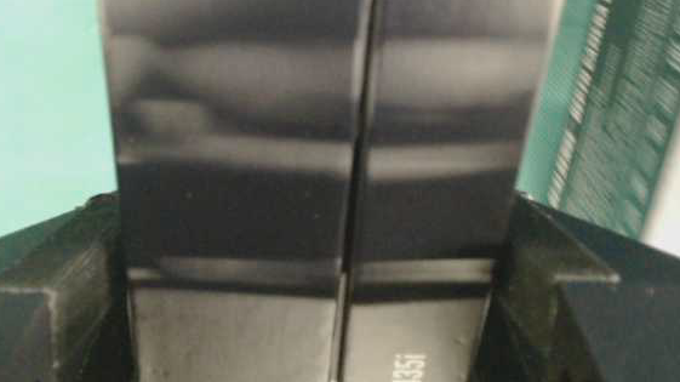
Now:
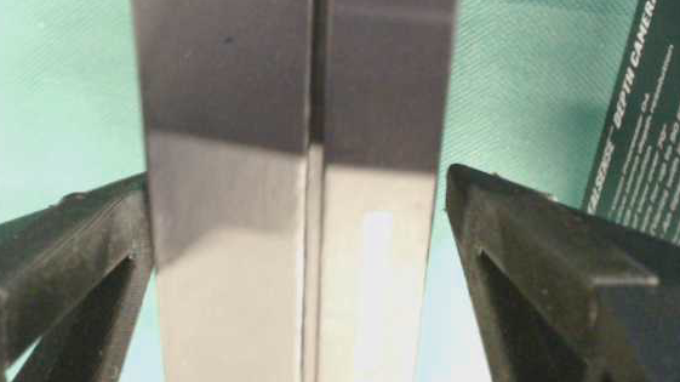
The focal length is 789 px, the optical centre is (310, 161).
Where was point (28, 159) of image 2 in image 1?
[64, 155]
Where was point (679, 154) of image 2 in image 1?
[625, 134]
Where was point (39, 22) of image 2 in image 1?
[81, 33]
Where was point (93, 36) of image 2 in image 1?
hidden
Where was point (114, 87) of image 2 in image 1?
hidden
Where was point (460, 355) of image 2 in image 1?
hidden
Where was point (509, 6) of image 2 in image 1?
hidden
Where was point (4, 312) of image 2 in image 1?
on the gripper
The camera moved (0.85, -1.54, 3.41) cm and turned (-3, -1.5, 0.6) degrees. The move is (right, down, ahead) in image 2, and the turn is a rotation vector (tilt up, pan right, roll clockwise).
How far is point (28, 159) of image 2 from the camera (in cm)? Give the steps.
In image 1: (64, 155)
Lens distortion: small
With the camera's turn undone = (64, 155) rotated by (3, 1.5, -0.6) degrees = (86, 116)
Disparity in x = 86 - 28 = 58 px
Pixels from centre = 86 - 310 = -224 px
Depth = (focal length * move right - pixels from centre * move ahead) / disparity = (789 * 0.85 - (-224) * 3.41) / 58 = (670.65 - (-763.84)) / 58 = 1434.49 / 58 = 24.7 cm
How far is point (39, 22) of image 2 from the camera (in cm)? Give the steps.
In image 1: (81, 33)
Lens distortion: small
With the camera's turn undone = (81, 33) rotated by (3, 1.5, -0.6) degrees = (100, -6)
Disparity in x = 100 - 39 = 61 px
Pixels from centre = 100 - 310 = -210 px
Depth = (focal length * move right - pixels from centre * move ahead) / disparity = (789 * 0.85 - (-210) * 3.41) / 61 = (670.65 - (-716.1)) / 61 = 1386.75 / 61 = 22.7 cm
